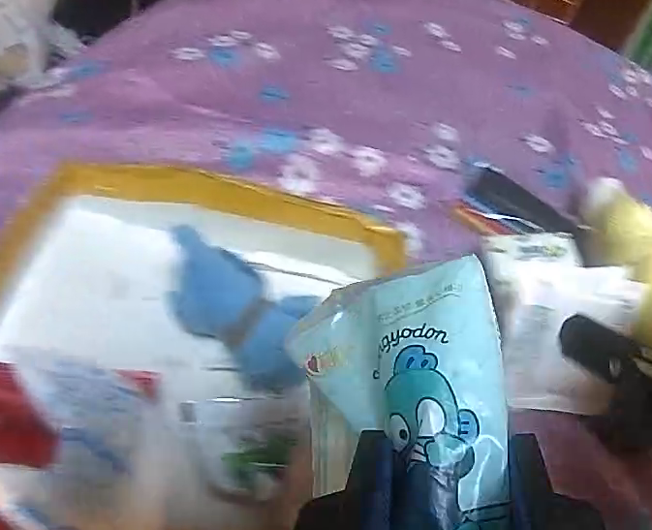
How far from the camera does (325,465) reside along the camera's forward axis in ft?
0.45

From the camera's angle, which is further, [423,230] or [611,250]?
[423,230]

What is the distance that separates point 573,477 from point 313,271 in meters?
0.17

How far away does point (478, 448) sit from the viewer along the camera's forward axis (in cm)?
10.9

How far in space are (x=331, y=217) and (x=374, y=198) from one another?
7.6cm

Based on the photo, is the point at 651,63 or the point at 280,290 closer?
the point at 280,290

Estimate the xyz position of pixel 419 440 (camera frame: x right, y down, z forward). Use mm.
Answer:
(18, 34, 112)

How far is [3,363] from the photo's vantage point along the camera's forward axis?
0.706ft

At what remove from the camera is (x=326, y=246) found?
11.90 inches

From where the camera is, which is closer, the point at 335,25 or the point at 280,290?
the point at 280,290

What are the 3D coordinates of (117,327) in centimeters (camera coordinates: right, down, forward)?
(-9.8, 2.7, 26.6)

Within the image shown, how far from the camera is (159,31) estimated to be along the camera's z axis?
0.44m

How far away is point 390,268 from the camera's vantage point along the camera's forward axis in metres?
0.29

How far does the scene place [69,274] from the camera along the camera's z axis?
0.912 ft

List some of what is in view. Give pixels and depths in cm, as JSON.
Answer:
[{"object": "blue plush toy", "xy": [230, 302], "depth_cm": 25.2}]

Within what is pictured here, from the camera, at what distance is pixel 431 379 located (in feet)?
0.39

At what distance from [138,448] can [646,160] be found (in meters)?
0.53

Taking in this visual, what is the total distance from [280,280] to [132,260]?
0.253 feet
